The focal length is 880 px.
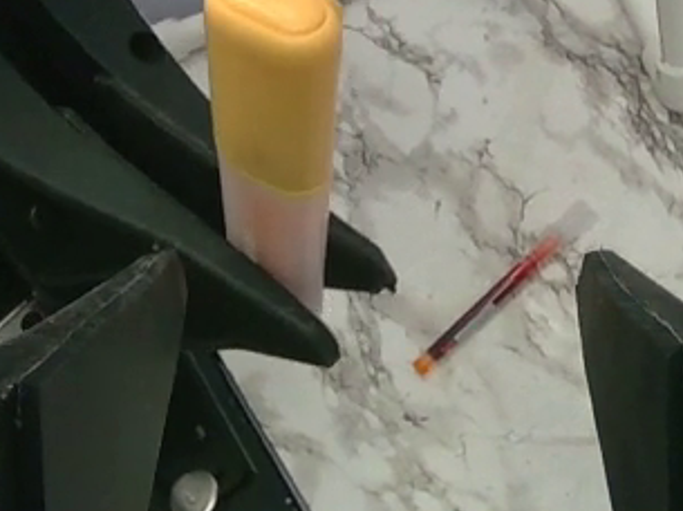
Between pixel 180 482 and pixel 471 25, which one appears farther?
pixel 471 25

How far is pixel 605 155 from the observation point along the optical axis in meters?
0.534

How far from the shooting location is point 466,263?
53.7 centimetres

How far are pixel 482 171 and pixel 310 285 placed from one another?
38.2 centimetres

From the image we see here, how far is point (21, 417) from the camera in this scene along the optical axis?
0.305 feet

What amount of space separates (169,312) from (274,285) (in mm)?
52

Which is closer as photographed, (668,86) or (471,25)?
(668,86)

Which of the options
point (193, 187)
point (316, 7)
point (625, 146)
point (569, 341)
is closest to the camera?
point (316, 7)

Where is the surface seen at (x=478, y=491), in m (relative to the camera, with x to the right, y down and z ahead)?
(0.073, 0.125, 0.478)

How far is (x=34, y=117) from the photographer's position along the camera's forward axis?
0.194 meters

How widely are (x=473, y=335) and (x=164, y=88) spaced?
0.341m

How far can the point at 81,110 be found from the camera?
8.46 inches

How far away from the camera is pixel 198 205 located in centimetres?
21.1

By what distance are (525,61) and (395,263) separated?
0.549 ft

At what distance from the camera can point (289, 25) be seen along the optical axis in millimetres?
132

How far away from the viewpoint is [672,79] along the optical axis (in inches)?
19.30

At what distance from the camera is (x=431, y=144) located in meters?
0.583

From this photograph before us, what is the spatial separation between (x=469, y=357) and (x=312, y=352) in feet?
1.081

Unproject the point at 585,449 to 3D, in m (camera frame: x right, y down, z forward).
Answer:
(0.129, 0.101, 0.466)

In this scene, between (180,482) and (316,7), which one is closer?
(316,7)

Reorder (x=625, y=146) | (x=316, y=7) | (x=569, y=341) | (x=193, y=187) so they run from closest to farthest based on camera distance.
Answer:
(x=316, y=7), (x=193, y=187), (x=569, y=341), (x=625, y=146)

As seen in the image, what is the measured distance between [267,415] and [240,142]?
40.0 centimetres

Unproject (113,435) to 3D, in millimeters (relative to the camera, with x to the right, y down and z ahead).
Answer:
(-29, 23, 120)
